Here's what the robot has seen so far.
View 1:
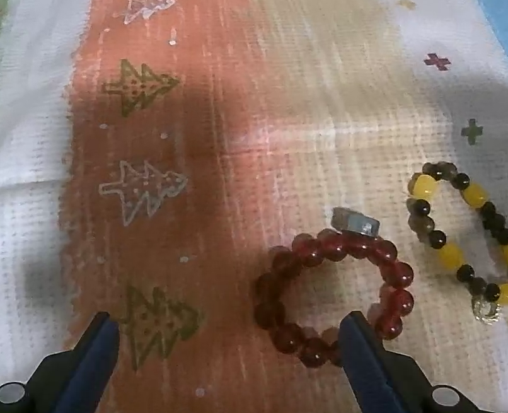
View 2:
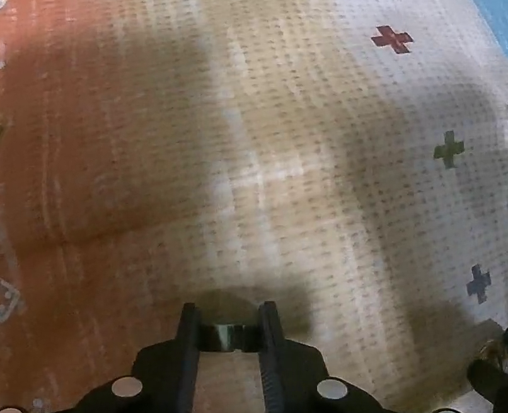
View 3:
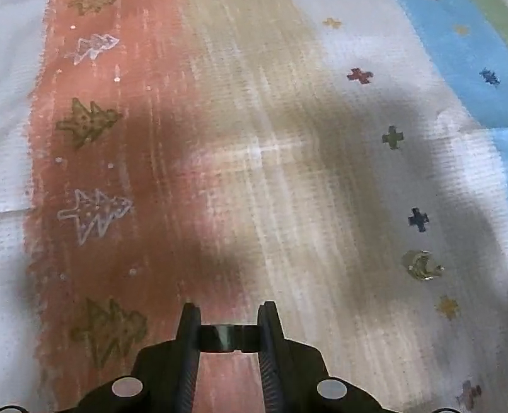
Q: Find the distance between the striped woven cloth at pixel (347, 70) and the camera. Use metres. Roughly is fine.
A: 0.27 m.
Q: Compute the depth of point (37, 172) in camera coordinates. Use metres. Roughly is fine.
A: 0.21 m.
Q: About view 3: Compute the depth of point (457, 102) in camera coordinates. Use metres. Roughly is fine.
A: 0.27 m.
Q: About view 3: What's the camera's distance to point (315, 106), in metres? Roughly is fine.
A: 0.25 m.
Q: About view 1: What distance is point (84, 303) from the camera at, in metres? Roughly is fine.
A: 0.16 m.
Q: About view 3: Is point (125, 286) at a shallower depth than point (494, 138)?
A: Yes.
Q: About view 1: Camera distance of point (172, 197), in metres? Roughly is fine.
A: 0.18 m.
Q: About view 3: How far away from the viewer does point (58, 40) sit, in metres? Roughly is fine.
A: 0.26 m.
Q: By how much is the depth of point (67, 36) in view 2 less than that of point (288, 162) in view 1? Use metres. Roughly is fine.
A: 0.06 m.
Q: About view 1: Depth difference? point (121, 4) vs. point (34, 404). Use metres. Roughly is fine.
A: 0.16 m.
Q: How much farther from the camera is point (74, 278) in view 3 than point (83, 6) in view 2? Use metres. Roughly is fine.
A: 0.05 m.
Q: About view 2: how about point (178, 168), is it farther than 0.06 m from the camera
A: Yes.
